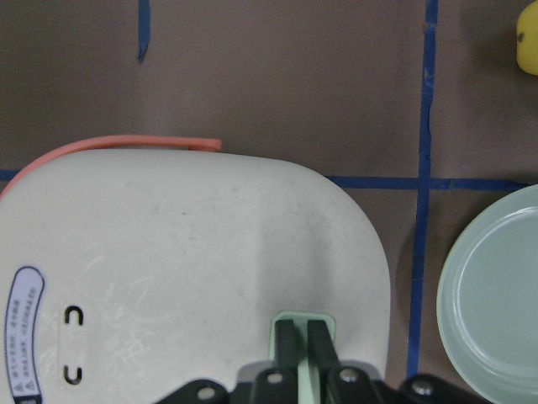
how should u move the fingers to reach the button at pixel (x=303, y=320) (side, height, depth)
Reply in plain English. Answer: Looks like 0.001 m right, 0.011 m up and 0.000 m back.
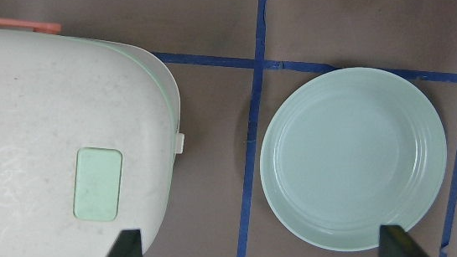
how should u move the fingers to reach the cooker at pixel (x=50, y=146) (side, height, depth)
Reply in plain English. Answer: Looks like 0.117 m left, 0.022 m up and 0.071 m forward.
